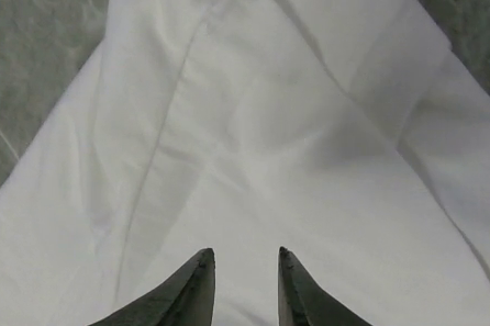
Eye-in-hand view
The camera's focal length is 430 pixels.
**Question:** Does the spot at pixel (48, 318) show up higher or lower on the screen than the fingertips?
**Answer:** lower

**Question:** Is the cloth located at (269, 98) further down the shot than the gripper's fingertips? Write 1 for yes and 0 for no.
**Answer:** 0

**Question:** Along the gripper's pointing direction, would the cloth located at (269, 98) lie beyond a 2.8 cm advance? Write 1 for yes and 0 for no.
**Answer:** 1

